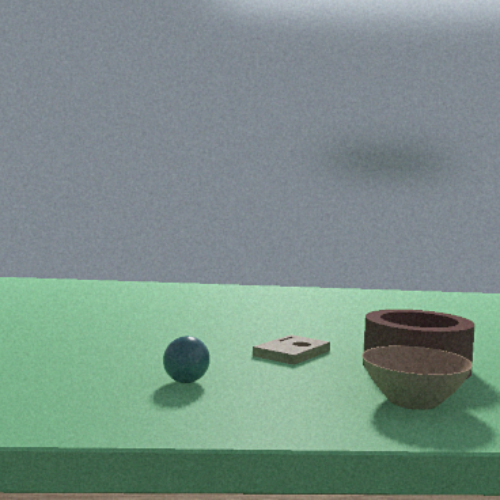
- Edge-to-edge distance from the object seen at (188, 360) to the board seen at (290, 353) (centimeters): 8.9
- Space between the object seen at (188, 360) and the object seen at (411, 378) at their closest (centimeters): 13.0
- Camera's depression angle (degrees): 6
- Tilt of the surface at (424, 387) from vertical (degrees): 31
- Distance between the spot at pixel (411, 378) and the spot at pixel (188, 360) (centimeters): 18.2
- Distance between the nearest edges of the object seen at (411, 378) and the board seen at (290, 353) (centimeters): 9.7
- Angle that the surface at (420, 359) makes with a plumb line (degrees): 28
